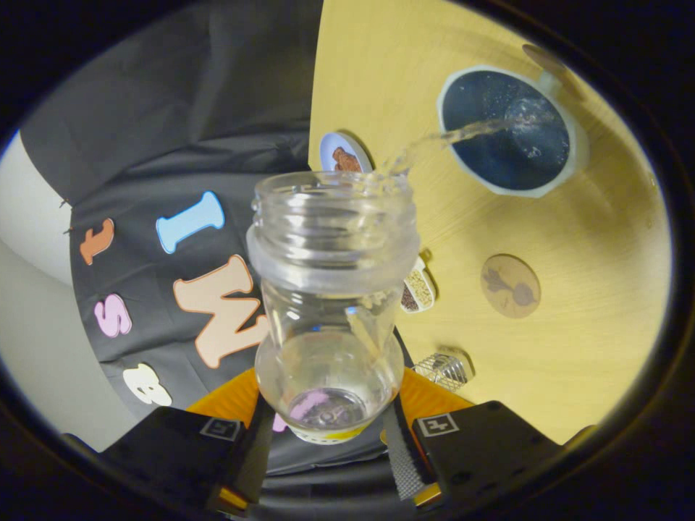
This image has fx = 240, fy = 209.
The camera is separated from point (161, 340) by 61.8 centimeters.
Measured from the camera, point (211, 162) sits behind point (509, 361) by 50.8 centimeters.
The distance from the camera to point (398, 113) is 24.6 centimeters.
With point (439, 349) set to zero depth, point (151, 141) sits at 14.6 centimeters.
Measured point to point, point (398, 113) and point (439, 349) are 50.7 centimeters apart.
